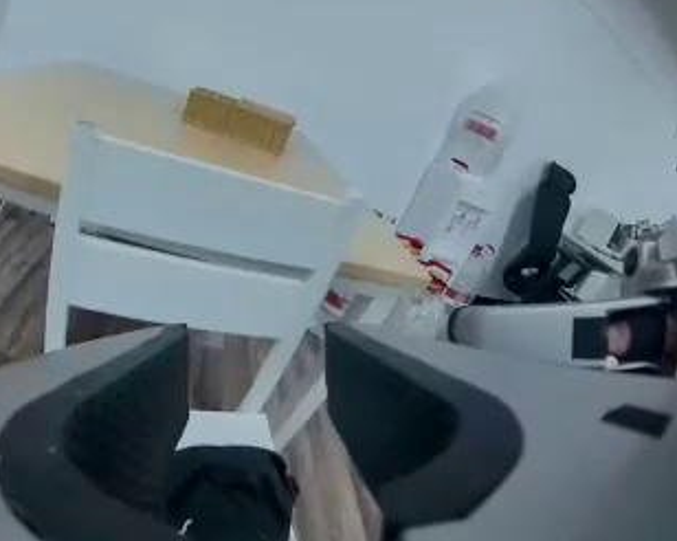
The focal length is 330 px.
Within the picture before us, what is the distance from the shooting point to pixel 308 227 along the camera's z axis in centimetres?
46.0

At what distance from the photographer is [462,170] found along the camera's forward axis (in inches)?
74.89

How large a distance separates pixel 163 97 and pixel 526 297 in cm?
290.2

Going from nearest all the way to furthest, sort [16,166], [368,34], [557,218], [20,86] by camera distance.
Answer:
[16,166], [20,86], [368,34], [557,218]

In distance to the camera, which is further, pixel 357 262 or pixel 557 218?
pixel 557 218

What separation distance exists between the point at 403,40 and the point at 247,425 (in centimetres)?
188.0

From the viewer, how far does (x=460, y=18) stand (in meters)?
1.58

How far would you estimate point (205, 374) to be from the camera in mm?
1170

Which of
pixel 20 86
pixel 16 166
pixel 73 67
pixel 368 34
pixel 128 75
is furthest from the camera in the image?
pixel 368 34

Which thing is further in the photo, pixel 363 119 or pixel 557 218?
pixel 557 218

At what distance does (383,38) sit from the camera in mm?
1529

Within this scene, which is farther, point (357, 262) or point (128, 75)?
point (128, 75)

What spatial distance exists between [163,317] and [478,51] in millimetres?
2193

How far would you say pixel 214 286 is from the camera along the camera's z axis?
460 mm

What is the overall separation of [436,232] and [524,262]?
1.06 metres

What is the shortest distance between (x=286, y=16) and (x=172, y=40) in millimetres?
607

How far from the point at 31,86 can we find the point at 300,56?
127.8 cm

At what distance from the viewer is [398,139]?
191.1 cm

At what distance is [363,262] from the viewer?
619mm

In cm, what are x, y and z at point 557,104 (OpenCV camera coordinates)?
(169.5, -108.7, 215.7)

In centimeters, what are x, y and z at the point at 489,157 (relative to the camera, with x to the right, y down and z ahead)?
(90.9, -61.1, 187.6)

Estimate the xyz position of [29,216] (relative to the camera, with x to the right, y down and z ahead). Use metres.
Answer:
(-1.481, -0.154, 1.196)

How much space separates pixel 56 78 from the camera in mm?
726
